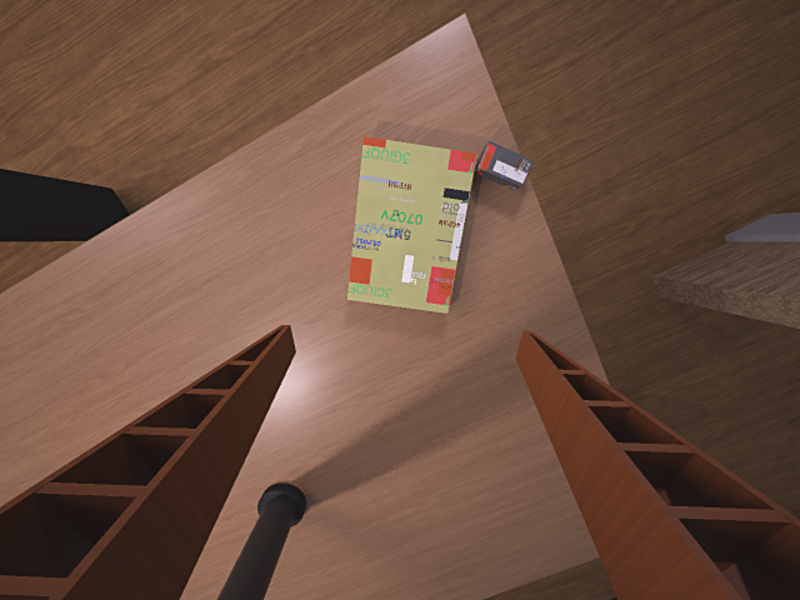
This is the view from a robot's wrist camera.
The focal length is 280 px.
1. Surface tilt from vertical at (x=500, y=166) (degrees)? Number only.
90
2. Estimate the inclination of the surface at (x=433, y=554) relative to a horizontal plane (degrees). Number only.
0
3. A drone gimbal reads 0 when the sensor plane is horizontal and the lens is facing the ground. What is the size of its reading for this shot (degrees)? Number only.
12
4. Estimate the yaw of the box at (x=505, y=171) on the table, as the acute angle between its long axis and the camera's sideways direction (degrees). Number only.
22
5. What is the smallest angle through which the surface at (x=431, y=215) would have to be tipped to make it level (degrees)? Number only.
0
